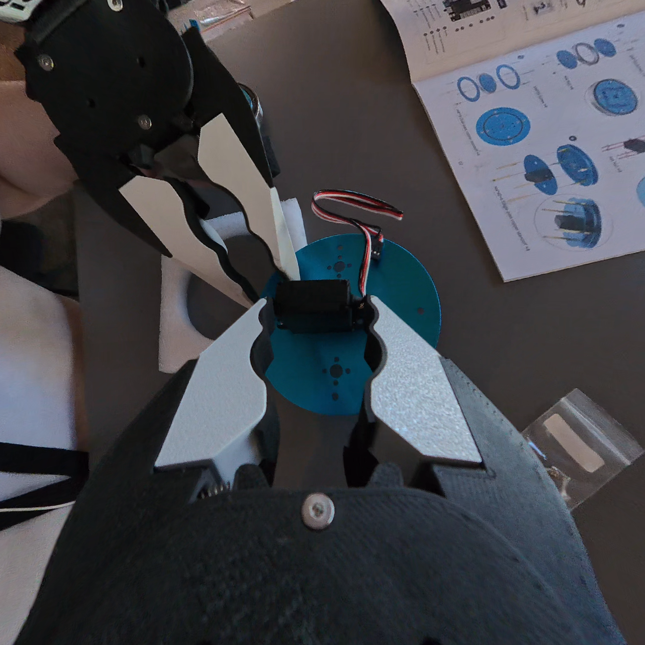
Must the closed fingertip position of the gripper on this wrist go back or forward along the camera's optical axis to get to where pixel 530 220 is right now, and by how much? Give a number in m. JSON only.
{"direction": "forward", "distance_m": 0.038}

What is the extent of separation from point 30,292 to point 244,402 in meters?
0.27

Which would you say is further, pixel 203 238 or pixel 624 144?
pixel 624 144

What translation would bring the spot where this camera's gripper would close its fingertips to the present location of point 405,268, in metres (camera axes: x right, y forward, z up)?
(0.053, 0.014, 0.020)

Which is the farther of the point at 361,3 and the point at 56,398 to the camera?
the point at 361,3

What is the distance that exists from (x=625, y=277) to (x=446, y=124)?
0.17m

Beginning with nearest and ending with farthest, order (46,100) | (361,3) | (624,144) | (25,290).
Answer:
(46,100), (624,144), (25,290), (361,3)

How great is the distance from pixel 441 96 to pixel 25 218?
8.555ft

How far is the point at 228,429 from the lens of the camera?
6.9cm

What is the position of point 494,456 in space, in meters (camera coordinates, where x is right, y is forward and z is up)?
(0.040, 0.063, -0.031)

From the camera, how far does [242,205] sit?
0.494ft

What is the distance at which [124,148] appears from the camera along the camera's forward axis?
134 millimetres

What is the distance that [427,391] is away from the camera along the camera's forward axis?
8.0 centimetres

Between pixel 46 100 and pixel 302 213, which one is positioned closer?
pixel 46 100

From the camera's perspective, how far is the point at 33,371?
19.8 centimetres

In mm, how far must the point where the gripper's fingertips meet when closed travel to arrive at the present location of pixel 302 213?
107

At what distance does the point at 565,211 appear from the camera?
0.19 m

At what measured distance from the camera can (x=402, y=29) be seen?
0.25 meters

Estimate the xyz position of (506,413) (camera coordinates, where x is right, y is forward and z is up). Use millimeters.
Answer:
(107, 158, -53)

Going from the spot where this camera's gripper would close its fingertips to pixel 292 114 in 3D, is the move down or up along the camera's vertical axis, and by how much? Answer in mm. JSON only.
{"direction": "up", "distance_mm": 189}

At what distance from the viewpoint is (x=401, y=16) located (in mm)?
257

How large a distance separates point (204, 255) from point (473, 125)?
23.8cm

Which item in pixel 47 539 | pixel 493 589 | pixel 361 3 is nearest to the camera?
pixel 493 589

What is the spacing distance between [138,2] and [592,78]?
31.7cm

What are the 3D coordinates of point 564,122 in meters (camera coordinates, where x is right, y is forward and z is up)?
(0.188, 0.210, 0.155)

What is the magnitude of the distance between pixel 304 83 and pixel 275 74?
39mm

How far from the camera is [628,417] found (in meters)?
0.15
